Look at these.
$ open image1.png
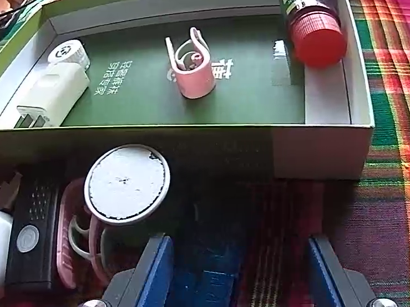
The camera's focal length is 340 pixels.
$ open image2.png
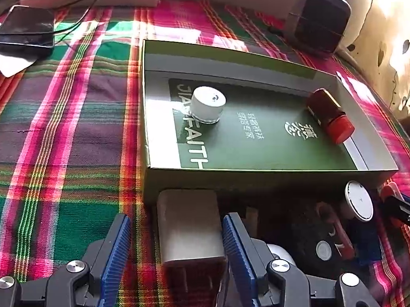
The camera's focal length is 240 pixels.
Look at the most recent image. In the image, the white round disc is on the right.
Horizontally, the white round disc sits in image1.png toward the left.
